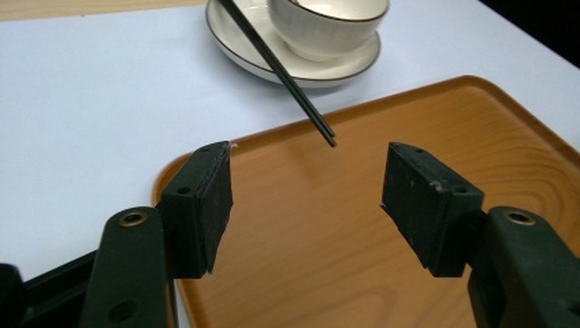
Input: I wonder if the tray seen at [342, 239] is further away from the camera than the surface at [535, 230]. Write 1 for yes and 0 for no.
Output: 1
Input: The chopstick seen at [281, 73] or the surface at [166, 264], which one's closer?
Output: surface at [166, 264]
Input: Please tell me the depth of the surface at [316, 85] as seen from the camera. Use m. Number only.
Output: 0.263
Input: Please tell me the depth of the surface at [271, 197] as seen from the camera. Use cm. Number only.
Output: 20.6
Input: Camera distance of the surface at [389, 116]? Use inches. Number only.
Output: 11.2
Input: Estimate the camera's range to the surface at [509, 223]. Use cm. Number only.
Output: 6.9
